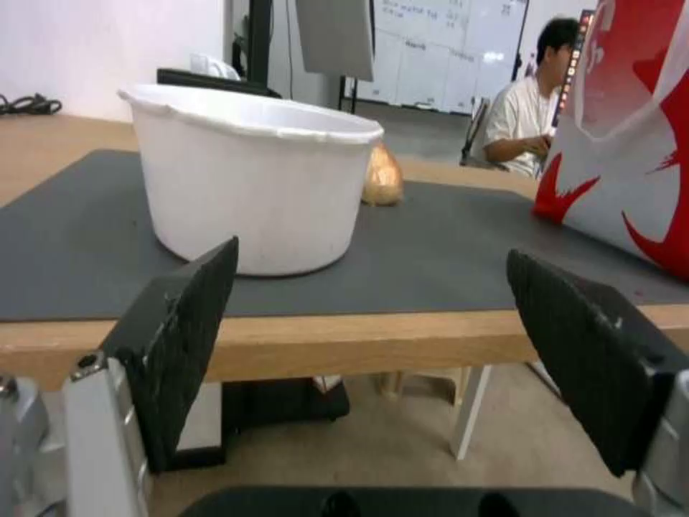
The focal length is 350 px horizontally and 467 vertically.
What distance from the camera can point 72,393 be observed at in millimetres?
71

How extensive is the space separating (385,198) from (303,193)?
9.73 inches

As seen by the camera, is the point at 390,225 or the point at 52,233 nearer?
the point at 52,233

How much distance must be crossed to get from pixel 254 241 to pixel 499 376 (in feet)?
5.349

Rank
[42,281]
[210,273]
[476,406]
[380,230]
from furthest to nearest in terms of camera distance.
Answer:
[476,406] > [380,230] > [42,281] > [210,273]

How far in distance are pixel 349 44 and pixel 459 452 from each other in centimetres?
151.0

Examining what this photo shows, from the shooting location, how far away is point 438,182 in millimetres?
729

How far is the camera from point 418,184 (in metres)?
0.671

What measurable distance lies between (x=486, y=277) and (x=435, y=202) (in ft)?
0.775

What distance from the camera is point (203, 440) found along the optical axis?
103.5cm

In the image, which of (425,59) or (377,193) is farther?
(425,59)

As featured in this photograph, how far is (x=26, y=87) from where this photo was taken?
684 mm

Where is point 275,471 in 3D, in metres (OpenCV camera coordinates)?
(-0.218, 0.492, 1.077)

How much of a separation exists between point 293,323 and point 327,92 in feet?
9.407

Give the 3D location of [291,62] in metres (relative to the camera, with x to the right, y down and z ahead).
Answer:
(-0.428, -1.173, 2.741)

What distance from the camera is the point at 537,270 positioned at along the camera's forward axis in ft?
0.371

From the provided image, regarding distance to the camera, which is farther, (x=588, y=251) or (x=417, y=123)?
(x=417, y=123)

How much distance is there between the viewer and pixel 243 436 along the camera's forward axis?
3.779ft

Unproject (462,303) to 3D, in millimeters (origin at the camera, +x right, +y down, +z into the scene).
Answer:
(107, 29, 319)

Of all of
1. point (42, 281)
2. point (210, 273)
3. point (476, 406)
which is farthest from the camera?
point (476, 406)

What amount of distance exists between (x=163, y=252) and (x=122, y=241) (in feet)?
0.129

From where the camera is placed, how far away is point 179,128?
240mm

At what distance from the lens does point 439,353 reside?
28.5 centimetres
